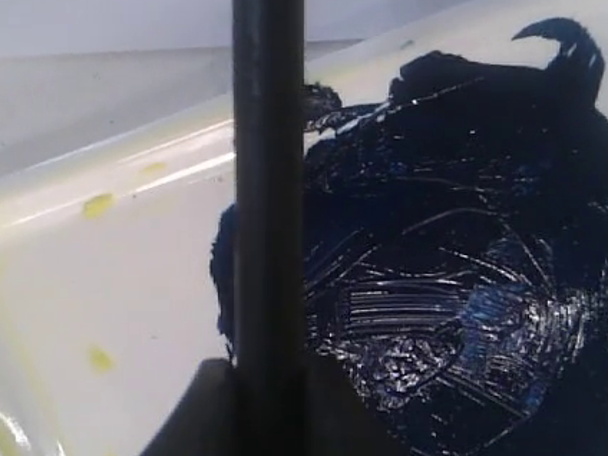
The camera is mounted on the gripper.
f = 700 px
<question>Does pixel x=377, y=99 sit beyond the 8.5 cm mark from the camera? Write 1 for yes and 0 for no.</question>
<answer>1</answer>
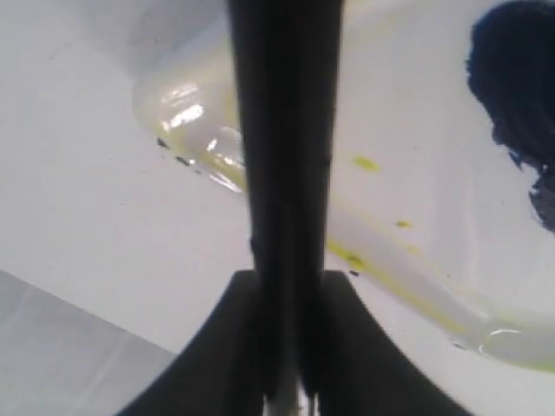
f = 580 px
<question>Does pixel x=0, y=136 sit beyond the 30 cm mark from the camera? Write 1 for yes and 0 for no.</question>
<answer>0</answer>
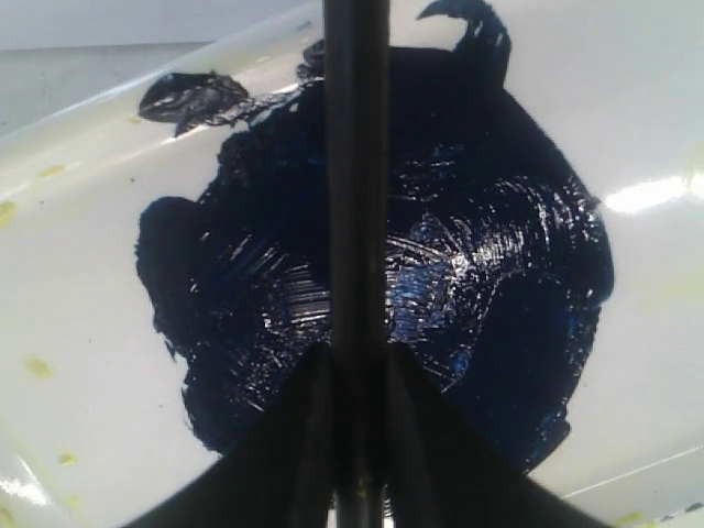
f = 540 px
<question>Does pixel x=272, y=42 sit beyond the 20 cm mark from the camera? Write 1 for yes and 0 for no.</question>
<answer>0</answer>
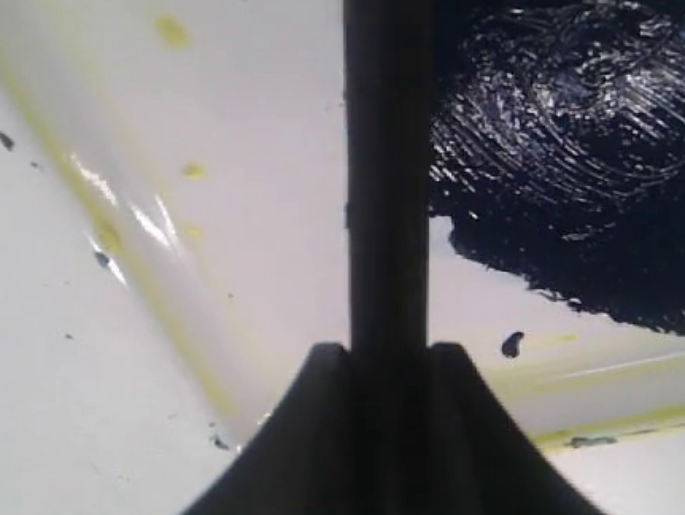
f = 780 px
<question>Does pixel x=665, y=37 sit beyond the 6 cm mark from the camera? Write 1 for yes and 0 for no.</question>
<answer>1</answer>
